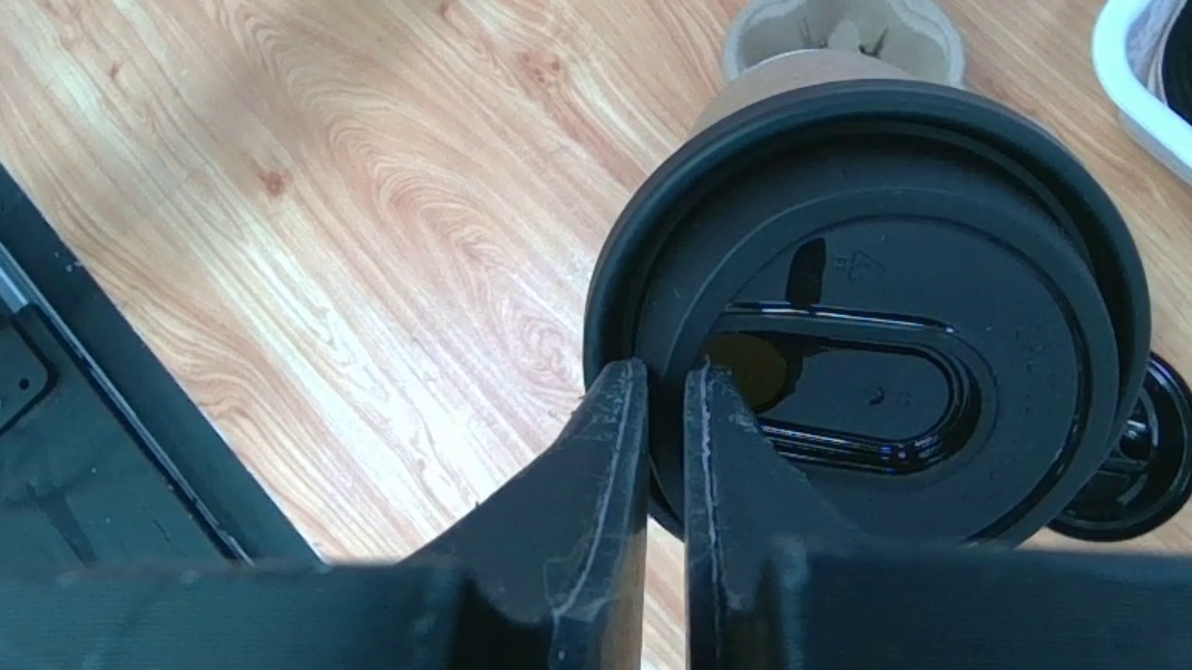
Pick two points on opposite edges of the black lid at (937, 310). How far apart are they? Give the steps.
Actual span ~ 8.7 cm
Edges: (588, 302), (1145, 315)
Span in pixels = sqrt((1145 - 588)**2 + (315 - 302)**2) = 557 px
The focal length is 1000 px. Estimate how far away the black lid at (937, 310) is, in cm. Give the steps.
Depth = focal length * actual span / span in pixels = 1000 * 8.7 / 557 = 15.6 cm
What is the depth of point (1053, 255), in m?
0.141
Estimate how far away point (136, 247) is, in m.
0.583
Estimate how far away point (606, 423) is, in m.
0.112
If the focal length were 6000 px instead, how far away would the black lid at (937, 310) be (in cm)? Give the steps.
Depth = focal length * actual span / span in pixels = 6000 * 8.7 / 557 = 93.7 cm
